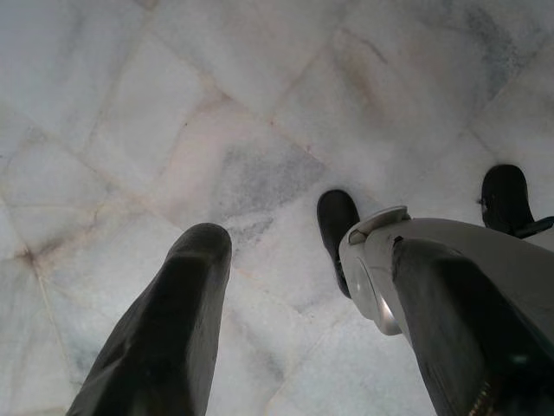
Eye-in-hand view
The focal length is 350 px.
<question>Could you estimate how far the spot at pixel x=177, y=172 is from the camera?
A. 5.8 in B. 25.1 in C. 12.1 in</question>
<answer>B</answer>
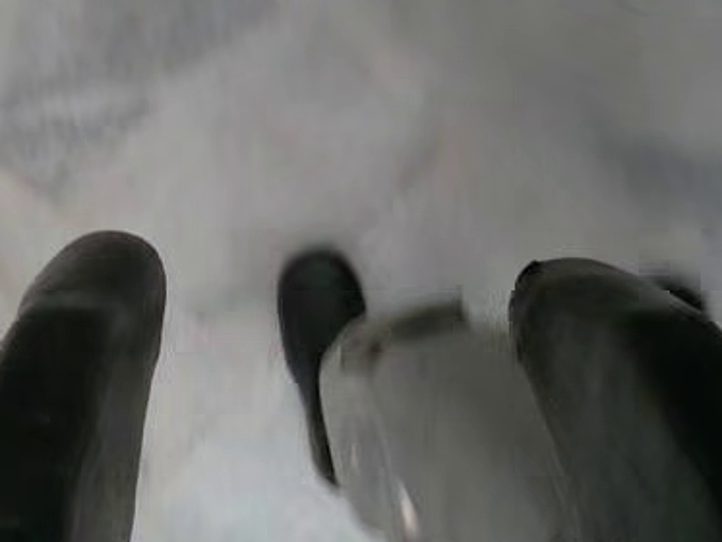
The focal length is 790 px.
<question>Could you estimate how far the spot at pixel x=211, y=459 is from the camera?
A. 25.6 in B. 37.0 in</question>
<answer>A</answer>
